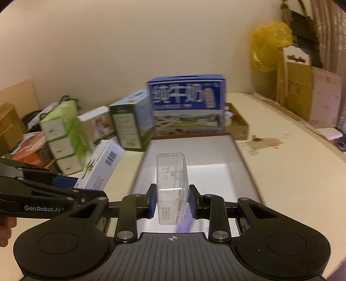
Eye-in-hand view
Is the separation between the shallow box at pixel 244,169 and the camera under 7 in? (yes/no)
no
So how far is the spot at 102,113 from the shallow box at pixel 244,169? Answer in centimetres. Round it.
54 cm
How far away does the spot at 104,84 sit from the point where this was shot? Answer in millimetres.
1134 mm
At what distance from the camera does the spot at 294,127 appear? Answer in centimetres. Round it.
69 cm
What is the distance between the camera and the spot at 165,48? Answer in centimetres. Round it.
104 cm
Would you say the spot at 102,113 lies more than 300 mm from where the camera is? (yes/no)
yes
